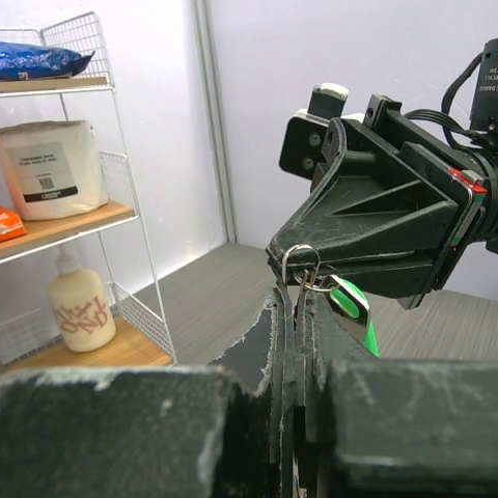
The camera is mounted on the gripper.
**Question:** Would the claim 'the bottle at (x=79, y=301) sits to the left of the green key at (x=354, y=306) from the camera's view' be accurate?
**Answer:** Yes

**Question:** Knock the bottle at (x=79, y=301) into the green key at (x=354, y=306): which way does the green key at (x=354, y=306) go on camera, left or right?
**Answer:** Right

